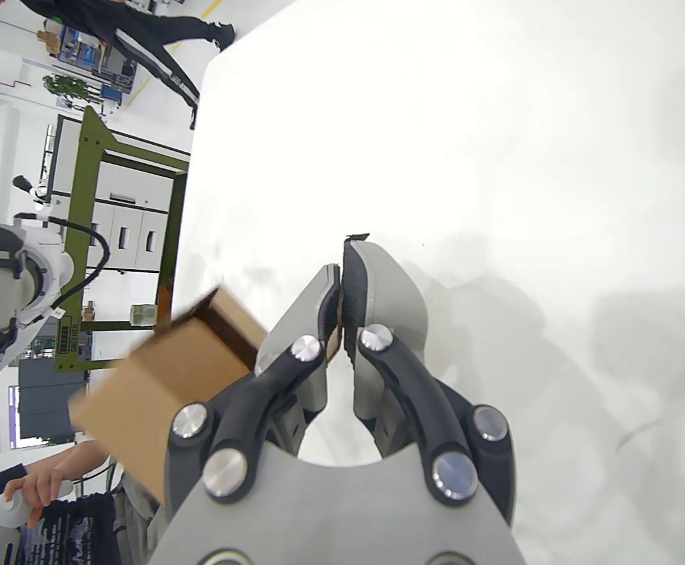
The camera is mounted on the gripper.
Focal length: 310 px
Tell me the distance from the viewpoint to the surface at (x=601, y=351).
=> approx. 130mm
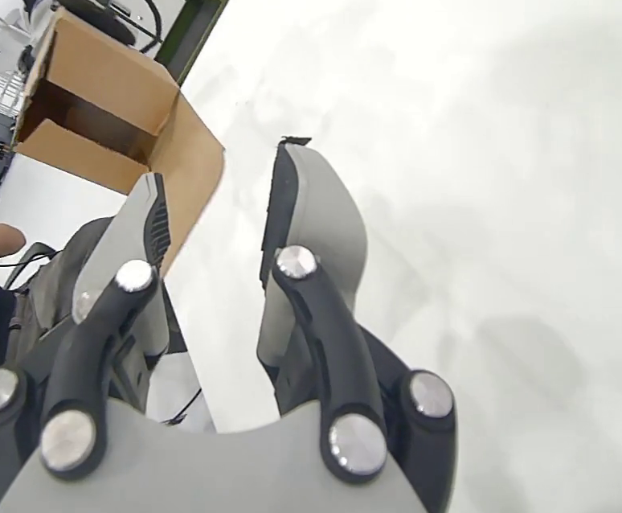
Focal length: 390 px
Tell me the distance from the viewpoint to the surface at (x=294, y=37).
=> approx. 426mm
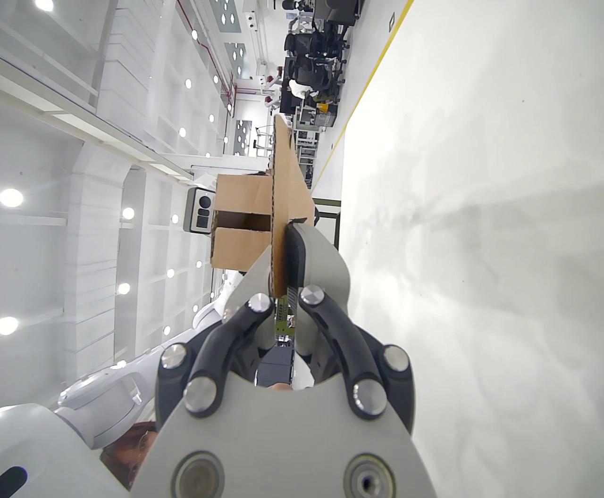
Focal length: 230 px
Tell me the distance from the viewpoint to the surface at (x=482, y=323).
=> approx. 169mm
